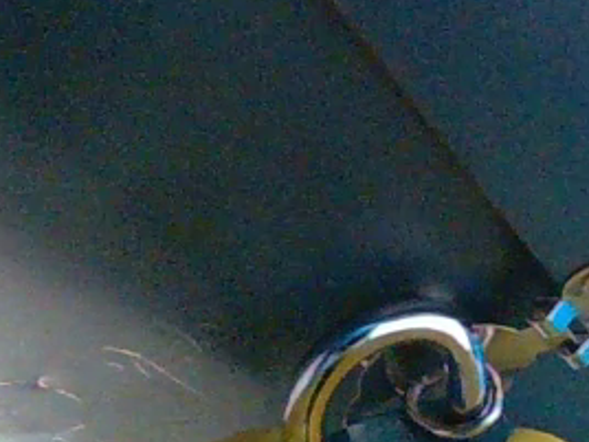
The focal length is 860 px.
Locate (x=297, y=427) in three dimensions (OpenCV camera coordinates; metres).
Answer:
(0.000, 0.018, 0.077)

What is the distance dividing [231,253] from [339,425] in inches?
0.96

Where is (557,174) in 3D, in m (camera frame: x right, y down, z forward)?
(0.021, -0.004, 0.066)

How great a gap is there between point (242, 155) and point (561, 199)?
0.026 m

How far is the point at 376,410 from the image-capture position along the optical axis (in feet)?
0.290

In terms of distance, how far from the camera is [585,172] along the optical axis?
0.066 meters

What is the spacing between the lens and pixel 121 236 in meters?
0.070

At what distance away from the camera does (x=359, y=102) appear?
6.1 cm

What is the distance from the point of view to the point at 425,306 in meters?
0.079

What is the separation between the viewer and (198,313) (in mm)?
80

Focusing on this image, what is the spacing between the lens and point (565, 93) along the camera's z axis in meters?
0.060

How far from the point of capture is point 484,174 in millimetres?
65

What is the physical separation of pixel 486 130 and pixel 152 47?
24 mm

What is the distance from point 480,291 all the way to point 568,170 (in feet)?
0.062

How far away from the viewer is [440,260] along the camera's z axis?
7.7 cm

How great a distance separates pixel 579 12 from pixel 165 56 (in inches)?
1.07

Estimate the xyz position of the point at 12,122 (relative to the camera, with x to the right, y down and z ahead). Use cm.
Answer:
(-1.9, -0.7, 5.9)
